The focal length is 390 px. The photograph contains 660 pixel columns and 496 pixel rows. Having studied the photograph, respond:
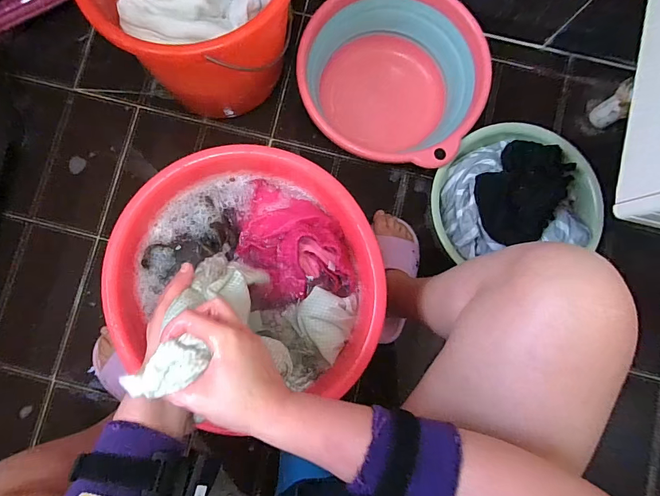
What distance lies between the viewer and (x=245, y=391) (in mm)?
309

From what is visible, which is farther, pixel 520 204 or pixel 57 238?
pixel 57 238

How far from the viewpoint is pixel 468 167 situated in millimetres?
746

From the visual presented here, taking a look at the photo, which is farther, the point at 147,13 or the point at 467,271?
the point at 147,13

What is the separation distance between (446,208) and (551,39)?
1.543 ft

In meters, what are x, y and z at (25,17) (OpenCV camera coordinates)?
(-0.639, -0.482, 0.756)

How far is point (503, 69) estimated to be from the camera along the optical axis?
97.8 centimetres

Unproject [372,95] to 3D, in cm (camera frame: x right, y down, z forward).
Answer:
(8.9, -33.3, 86.9)

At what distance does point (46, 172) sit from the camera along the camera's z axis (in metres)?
0.792

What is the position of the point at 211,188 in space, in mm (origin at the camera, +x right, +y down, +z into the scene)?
(-176, -88, 557)

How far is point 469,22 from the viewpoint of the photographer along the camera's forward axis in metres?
0.750

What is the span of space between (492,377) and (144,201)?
0.446m

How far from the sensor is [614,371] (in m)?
0.370

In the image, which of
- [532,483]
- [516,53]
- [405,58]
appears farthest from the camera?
[516,53]

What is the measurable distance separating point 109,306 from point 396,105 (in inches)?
27.79

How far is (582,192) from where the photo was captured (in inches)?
30.60

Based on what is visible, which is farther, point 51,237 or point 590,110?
point 590,110

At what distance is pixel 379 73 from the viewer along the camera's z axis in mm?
857

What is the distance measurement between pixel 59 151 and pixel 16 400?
0.552 meters

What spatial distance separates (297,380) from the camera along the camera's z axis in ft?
1.753

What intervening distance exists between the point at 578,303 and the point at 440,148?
1.466 ft

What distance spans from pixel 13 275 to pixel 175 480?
2.317 ft

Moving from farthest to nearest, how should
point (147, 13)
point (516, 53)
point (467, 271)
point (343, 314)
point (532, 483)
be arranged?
1. point (516, 53)
2. point (147, 13)
3. point (343, 314)
4. point (467, 271)
5. point (532, 483)
